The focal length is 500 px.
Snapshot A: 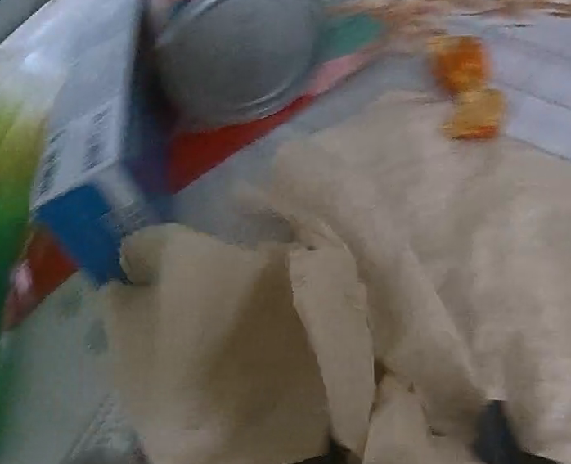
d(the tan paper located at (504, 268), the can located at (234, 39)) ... 124 mm
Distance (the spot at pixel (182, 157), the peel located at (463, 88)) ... 112 mm
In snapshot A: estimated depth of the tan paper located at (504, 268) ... 125 mm
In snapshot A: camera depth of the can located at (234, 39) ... 177 mm
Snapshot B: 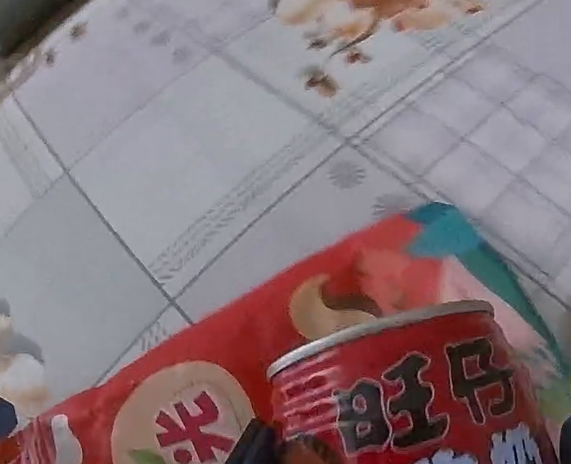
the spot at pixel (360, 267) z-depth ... 175 mm
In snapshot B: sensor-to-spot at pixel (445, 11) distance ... 248 mm
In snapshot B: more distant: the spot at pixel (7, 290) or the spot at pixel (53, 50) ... the spot at pixel (53, 50)
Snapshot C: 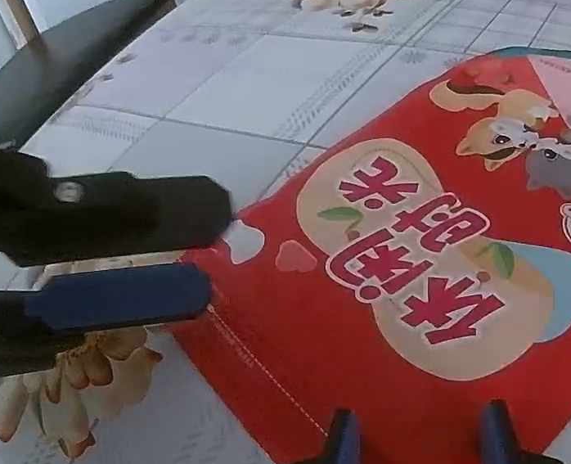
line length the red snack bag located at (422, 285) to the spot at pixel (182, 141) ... 150 mm
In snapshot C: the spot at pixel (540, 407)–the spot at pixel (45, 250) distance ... 127 mm
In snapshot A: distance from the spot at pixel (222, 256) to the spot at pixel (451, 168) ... 76 mm
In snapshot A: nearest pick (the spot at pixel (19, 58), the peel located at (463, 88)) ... the peel located at (463, 88)
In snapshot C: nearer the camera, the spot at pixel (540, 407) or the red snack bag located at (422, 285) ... the spot at pixel (540, 407)
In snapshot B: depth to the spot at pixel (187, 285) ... 192 mm
